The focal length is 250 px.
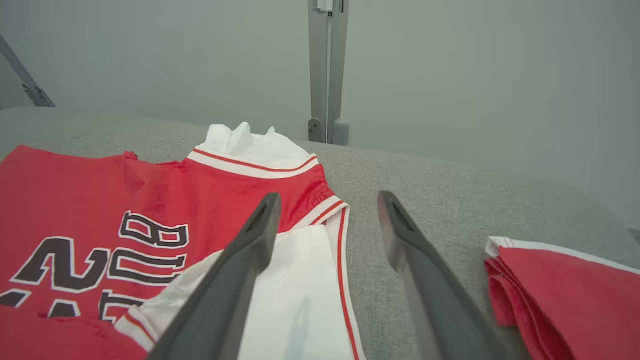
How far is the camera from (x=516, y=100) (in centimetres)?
47.9

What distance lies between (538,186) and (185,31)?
2.363 ft

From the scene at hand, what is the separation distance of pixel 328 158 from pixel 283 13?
0.347 meters

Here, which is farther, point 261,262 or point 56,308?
point 56,308

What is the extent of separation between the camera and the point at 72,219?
0.230 meters

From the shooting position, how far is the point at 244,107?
655mm

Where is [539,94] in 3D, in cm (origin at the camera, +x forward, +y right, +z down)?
(46.0, 42.2, -16.4)

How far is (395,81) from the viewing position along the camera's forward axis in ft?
1.711

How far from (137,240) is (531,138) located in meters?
0.701

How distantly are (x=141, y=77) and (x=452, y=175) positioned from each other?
2.626 ft

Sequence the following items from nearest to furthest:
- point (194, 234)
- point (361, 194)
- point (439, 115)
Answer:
point (194, 234), point (361, 194), point (439, 115)

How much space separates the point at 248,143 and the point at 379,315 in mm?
239

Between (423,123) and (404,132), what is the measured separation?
0.157 ft

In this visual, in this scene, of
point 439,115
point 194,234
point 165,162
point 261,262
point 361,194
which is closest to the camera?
point 261,262

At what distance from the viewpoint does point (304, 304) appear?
182mm

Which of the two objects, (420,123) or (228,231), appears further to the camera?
(420,123)

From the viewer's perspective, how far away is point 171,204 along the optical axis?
24.4 cm

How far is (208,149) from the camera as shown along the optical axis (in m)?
0.288

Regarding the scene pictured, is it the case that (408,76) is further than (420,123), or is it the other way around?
(420,123)

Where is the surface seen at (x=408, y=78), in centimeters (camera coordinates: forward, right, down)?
(51.0, 18.5, -20.9)

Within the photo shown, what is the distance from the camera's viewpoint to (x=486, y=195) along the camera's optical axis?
0.284 m

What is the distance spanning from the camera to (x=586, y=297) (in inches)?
5.86

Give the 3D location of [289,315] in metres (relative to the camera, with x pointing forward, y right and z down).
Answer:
(0.176, -0.021, 0.098)
